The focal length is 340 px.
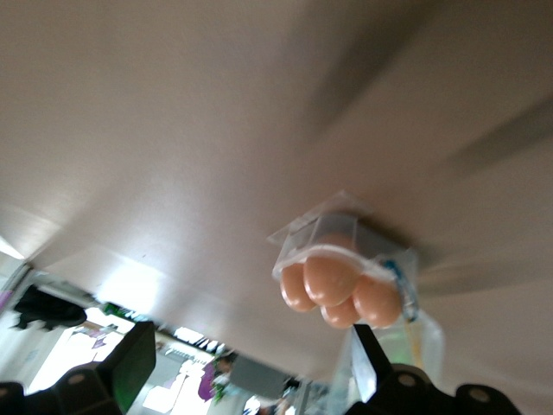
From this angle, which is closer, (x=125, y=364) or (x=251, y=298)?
(x=125, y=364)

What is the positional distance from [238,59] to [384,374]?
0.499 feet

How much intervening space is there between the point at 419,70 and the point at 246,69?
82 mm

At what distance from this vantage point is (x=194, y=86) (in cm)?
19.2

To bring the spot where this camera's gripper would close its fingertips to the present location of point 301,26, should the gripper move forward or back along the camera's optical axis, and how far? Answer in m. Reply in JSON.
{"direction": "back", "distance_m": 0.022}

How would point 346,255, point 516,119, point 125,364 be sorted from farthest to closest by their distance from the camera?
1. point 346,255
2. point 516,119
3. point 125,364

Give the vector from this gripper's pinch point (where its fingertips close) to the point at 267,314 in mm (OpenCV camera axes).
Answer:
(-10, 137, 460)

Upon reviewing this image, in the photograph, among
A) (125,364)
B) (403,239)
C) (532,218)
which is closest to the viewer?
(125,364)

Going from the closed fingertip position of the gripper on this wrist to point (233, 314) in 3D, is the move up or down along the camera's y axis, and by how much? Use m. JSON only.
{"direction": "down", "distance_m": 0.170}

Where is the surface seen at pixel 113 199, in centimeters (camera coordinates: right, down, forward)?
(-19.0, -1.1, 38.3)

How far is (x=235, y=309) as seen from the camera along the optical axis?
67.1 cm

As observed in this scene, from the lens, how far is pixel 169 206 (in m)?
0.347

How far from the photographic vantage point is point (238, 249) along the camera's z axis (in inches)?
15.27

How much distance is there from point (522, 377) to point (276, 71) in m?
0.527

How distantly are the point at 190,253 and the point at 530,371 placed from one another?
1.517ft

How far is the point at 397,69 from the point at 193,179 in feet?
0.623

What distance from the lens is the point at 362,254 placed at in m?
0.241

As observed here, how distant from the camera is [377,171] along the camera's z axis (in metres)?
0.202

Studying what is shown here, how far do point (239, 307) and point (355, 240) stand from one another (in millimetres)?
456

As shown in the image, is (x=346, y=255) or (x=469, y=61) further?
(x=346, y=255)

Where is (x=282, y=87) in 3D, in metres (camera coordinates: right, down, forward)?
(0.002, -0.063, 0.172)

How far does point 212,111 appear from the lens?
205mm

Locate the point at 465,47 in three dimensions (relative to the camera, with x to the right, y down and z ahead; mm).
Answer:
(72, -62, 128)

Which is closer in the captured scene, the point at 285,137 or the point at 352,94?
the point at 352,94

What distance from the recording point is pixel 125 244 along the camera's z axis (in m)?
0.529

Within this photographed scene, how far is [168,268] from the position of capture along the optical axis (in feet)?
1.867

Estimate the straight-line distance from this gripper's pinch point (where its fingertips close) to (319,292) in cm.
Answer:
8.3
